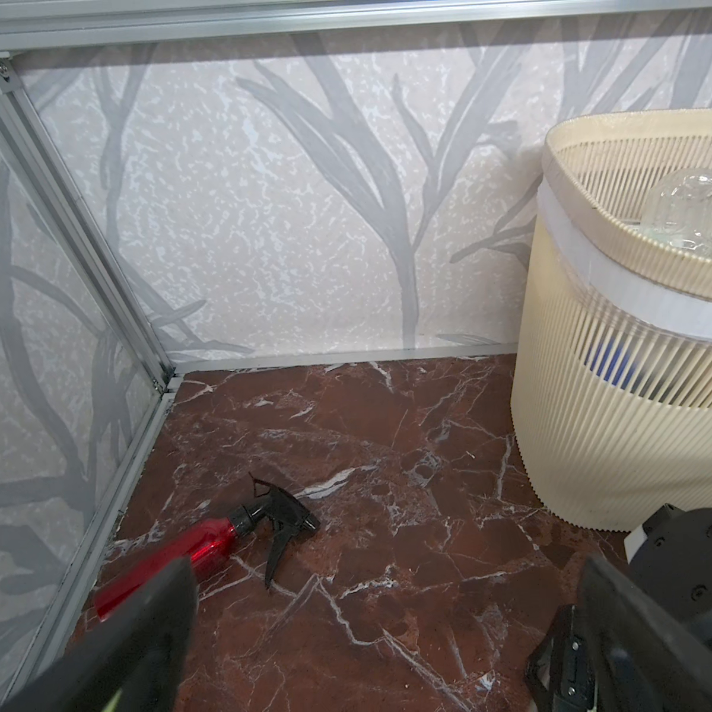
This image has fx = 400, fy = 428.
forward TCP travel left to the bin at pixel (693, 366): 143 mm
the red metallic spray bottle at pixel (206, 542) separation from fingertips: 348 mm
the bin at pixel (693, 366) horizontal side vs hand: right
